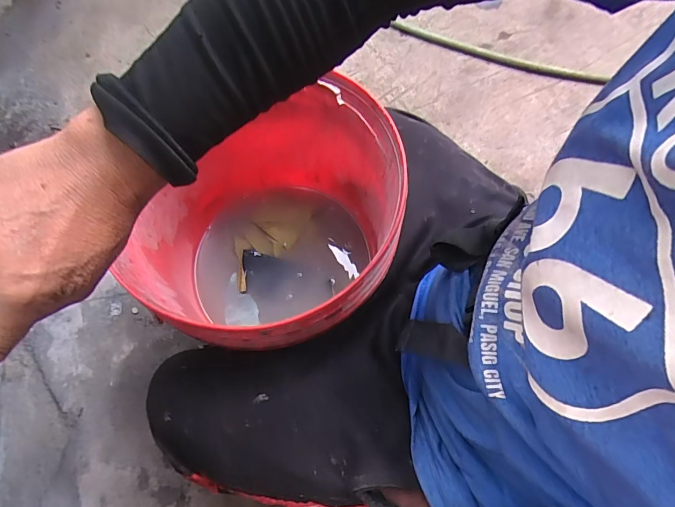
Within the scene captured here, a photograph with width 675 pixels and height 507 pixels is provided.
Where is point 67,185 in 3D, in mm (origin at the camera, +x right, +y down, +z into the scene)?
(-144, -37, 217)

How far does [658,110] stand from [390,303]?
32.9 centimetres

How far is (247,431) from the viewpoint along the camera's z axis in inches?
15.14

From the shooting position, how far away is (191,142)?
0.766ft

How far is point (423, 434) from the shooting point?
0.362 m

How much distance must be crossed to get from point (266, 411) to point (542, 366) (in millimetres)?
265

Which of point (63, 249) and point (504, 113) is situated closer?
point (63, 249)

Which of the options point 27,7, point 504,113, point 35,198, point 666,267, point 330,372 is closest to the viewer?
point 666,267

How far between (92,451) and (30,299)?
1.874ft

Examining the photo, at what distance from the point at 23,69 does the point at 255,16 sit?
1.010 metres

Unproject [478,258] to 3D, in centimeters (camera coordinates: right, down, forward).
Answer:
(11.9, 0.4, 34.1)

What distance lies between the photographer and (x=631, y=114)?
0.576 ft

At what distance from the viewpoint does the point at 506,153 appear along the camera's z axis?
0.842m

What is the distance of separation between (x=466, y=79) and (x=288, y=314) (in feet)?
2.188

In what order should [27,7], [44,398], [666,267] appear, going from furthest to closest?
1. [27,7]
2. [44,398]
3. [666,267]

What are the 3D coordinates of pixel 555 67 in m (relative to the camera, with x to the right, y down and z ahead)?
(0.499, -0.426, 0.931)

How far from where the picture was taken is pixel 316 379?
0.401m

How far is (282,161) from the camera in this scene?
23.96 inches

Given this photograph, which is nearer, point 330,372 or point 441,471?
point 441,471

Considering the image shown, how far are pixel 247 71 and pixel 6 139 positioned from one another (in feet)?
2.952

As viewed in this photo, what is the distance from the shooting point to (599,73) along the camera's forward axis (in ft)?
3.028

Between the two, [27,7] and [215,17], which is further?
[27,7]

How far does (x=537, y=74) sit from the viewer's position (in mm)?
911
